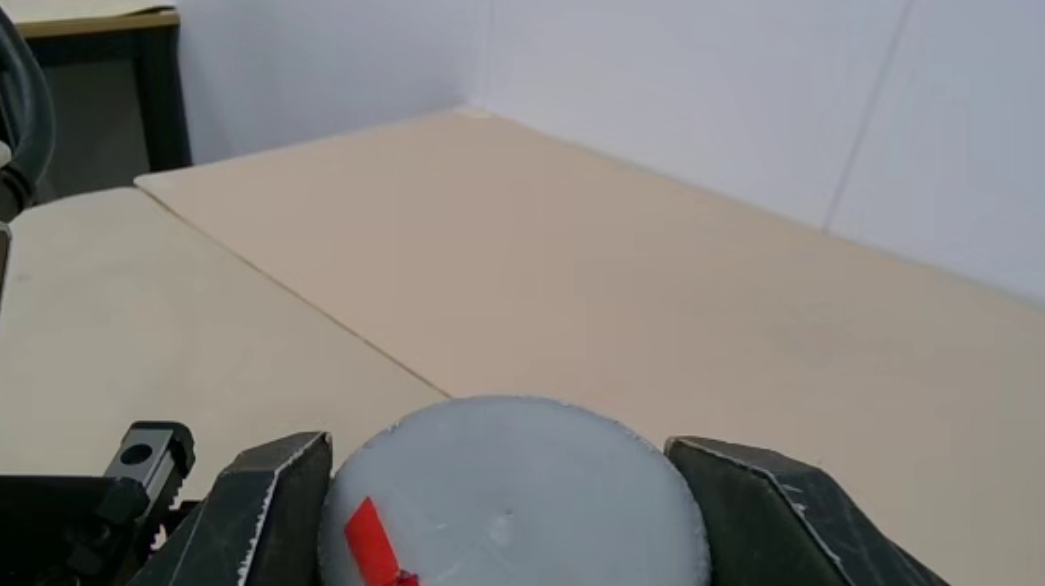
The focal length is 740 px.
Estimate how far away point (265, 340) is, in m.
0.409
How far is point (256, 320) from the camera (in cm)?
42.6
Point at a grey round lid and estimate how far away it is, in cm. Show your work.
Pixel: (547, 530)
Edges: (320, 570), (707, 570)
Span in pixels = 707 - 320 = 387 px
Real span ~ 4.4 cm
Depth = focal length * real span / span in pixels = 740 * 4.4 / 387 = 8.4 cm
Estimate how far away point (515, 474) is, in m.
0.094
